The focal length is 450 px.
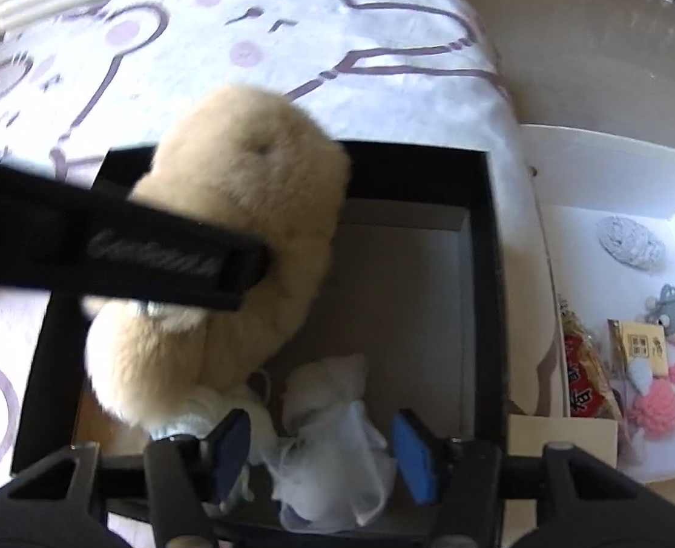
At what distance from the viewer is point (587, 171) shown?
1.369 feet

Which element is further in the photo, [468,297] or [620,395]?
[620,395]

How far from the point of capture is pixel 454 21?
376 mm

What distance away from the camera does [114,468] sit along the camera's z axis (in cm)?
7.7

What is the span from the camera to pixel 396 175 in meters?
0.225

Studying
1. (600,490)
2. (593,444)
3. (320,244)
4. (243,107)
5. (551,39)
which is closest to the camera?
(600,490)

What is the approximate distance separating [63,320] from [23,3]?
55.1 centimetres

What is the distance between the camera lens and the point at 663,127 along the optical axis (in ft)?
1.823

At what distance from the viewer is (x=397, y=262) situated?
25.2cm

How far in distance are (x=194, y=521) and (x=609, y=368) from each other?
1.368 ft

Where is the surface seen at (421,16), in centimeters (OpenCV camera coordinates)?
(8.2, -25.0, 38.0)

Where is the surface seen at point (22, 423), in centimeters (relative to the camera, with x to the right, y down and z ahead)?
(-13.6, 6.2, 15.1)

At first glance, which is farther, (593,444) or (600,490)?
(593,444)

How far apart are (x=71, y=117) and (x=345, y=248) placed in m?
0.293

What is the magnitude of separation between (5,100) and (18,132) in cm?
9.6

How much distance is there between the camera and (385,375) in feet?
0.730

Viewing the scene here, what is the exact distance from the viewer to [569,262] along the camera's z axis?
428mm
